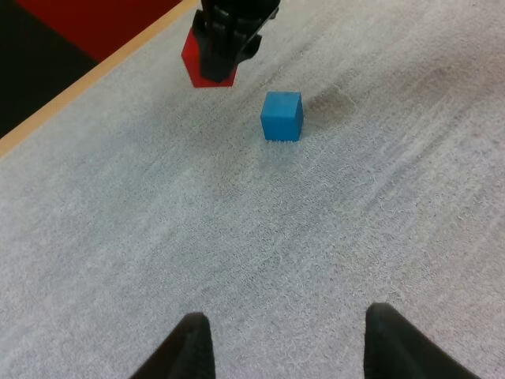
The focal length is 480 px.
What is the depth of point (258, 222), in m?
0.483
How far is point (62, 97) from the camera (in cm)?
66.9
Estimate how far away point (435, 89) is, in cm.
54.5
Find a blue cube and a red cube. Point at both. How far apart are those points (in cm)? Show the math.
Blue cube: at (282, 116), depth ≈ 51.4 cm
Red cube: at (194, 65), depth ≈ 38.8 cm
Gap across the image ≈ 7.9 cm
Depth gap = 51.4 - 38.8 = 12.6 cm
Straight-line distance = √(gap across the image² + depth gap²) = √(7.9² + 12.6²) = 14.9 cm
